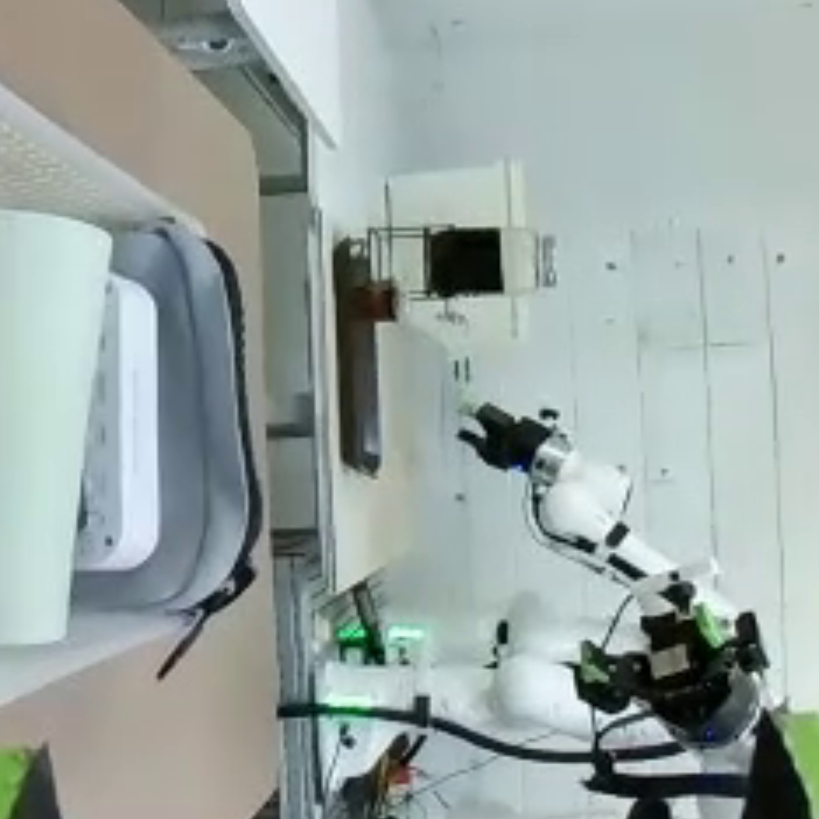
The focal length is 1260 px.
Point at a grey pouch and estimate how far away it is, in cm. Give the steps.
Position in the image: (194, 568)
Endpoints: (161, 611), (204, 239)
Size in pixels = sqrt((204 - 161)^2 + (611 - 239)^2) = 374 px
Actual size: about 18.4 cm
Depth = focal length * actual size / size in pixels = 1260 * 18.4 / 374 = 62.0 cm
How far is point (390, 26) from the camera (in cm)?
370.3
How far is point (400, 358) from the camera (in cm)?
282.9
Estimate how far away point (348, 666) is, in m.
2.241
